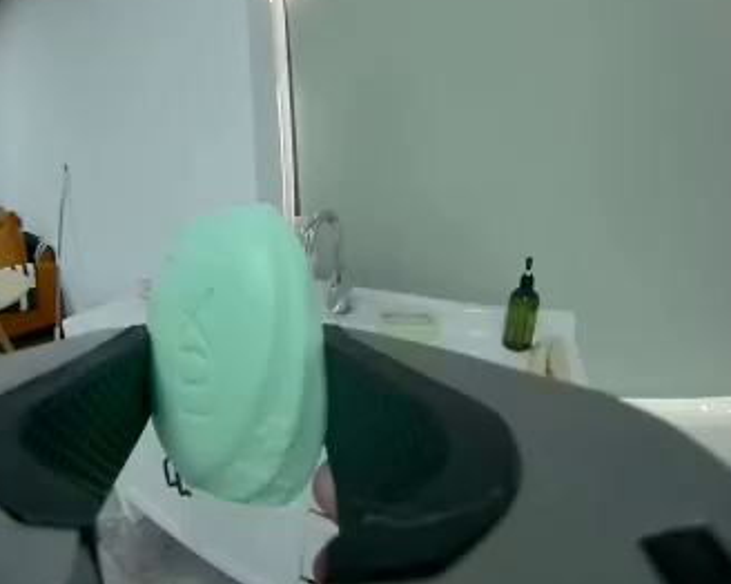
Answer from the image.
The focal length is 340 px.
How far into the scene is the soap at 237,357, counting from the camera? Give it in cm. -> Roughly 8.2 cm
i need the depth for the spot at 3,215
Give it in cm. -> Roughly 149.7 cm
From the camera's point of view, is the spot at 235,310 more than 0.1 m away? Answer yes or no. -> No
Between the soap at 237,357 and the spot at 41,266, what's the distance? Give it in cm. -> Roughly 219.4 cm
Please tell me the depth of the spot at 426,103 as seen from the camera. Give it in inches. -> Roughly 33.3 in
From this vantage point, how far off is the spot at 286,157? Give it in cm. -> Roughly 99.1 cm
